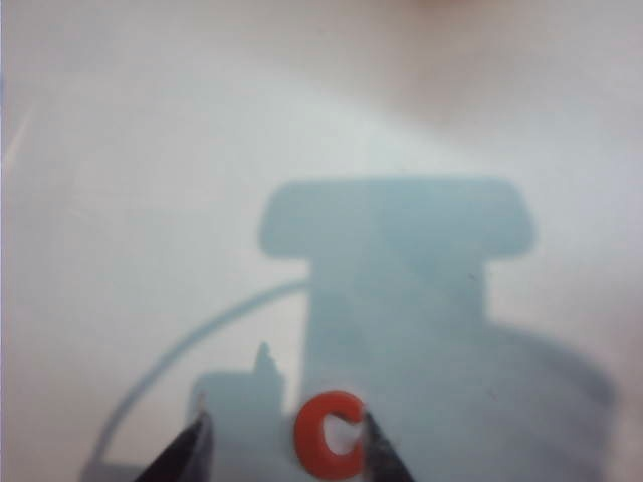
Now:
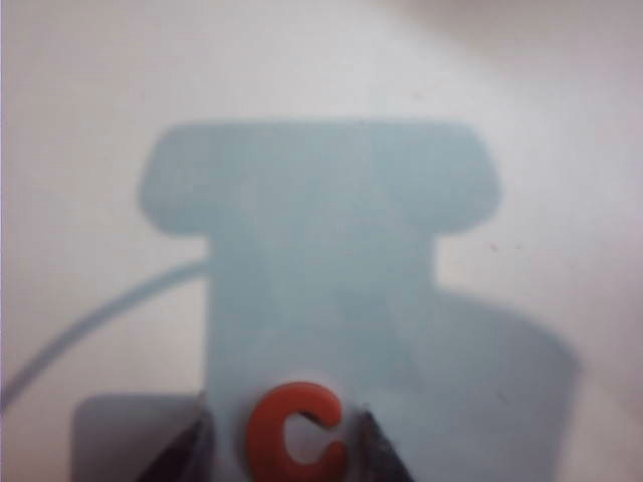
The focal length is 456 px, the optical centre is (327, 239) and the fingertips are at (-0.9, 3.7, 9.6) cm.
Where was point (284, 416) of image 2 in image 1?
[322, 416]
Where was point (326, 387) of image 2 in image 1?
[353, 393]
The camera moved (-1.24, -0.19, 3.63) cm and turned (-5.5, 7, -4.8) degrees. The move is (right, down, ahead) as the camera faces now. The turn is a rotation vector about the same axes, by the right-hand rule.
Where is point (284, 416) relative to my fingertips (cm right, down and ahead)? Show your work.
Same point in image 1: (322, 416)
Lens distortion: small
Corrected for the turn = (322, 416) rotated by (5.5, -7, 4.8) degrees = (254, 366)
Disparity in y = 366 - 416 = -50 px
Pixels from centre = 366 - 239 = 127 px
Depth = (focal length * move down - pixels from centre * move ahead) / disparity = (456 * (-0.19) - 127 * 3.63) / (-50) = (-86.64 - 461.01) / (-50) = -547.65 / (-50) = 11.0 cm
Right of the camera = (x - centre x) * depth / focal length = (284 - 327) * 11.0 / 456 = -1.0 cm
Down from the camera = (y - centre y) * depth / focal length = (416 - 239) * 11.0 / 456 = 4.3 cm
Offset = (right, down, depth) - fingertips = (-1.0, 4.3, 11.0) - (-0.9, 3.7, 9.6) = (-0.1, 0.6, 1.4) cm
If I closed now, would that point be between the fingertips? maybe
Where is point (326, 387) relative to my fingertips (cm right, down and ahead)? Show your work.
Same point in image 1: (353, 393)
Lens distortion: small
Corrected for the turn = (353, 393) rotated by (5.5, -7, 4.8) degrees = (286, 345)
Disparity in y = 345 - 387 = -42 px
Pixels from centre = 345 - 239 = 106 px
Depth = (focal length * move down - pixels from centre * move ahead) / disparity = (456 * (-0.19) - 106 * 3.63) / (-42) = (-86.64 - 384.78) / (-42) = -471.42 / (-42) = 11.2 cm
Right of the camera = (x - centre x) * depth / focal length = (326 - 327) * 11.2 / 456 = 0.0 cm
Down from the camera = (y - centre y) * depth / focal length = (387 - 239) * 11.2 / 456 = 3.6 cm
Offset = (right, down, depth) - fingertips = (0.0, 3.6, 11.2) - (-0.9, 3.7, 9.6) = (0.9, -0.1, 1.6) cm
If I closed now, would that point be between the fingertips? maybe
